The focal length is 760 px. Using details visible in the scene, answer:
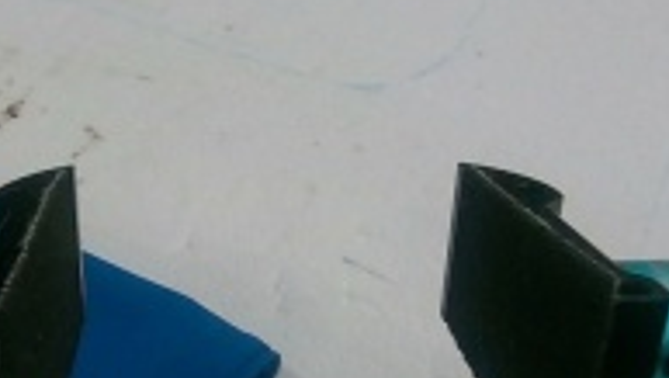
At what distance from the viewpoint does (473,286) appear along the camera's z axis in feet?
0.359

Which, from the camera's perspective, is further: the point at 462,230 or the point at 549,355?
the point at 462,230

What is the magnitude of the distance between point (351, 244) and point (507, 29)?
4.36 inches

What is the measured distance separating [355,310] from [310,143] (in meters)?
0.061

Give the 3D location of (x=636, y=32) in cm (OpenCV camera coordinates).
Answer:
(9.7, -5.1, 27.5)

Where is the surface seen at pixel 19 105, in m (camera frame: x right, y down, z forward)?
(-0.106, -0.029, 0.242)

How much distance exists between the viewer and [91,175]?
0.723 ft

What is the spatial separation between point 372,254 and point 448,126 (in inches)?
2.22

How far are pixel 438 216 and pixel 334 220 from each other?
2.8 centimetres

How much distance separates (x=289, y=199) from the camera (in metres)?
0.217

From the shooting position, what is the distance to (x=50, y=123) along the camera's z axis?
236 millimetres

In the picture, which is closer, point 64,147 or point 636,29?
point 64,147

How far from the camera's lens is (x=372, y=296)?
0.196 meters

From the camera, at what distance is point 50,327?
0.290 feet

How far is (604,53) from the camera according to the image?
267mm

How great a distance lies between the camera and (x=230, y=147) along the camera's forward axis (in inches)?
9.10

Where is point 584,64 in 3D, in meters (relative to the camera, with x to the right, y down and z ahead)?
(0.078, -0.040, 0.263)

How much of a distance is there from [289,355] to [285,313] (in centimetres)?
1.2

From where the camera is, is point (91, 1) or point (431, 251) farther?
point (91, 1)

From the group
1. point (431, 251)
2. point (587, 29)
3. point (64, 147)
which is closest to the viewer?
point (431, 251)

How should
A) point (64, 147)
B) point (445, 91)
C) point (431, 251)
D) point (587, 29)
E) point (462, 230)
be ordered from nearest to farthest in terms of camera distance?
1. point (462, 230)
2. point (431, 251)
3. point (64, 147)
4. point (445, 91)
5. point (587, 29)

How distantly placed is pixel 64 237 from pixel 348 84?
0.163 metres

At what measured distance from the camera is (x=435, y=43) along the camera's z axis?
27.0 centimetres
